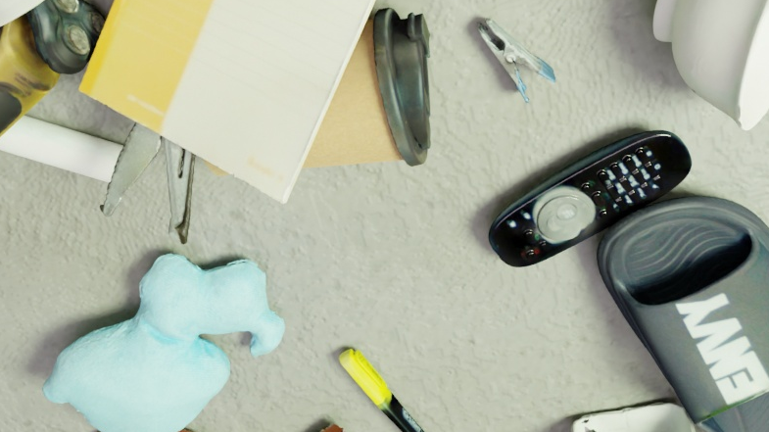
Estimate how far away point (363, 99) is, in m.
0.48
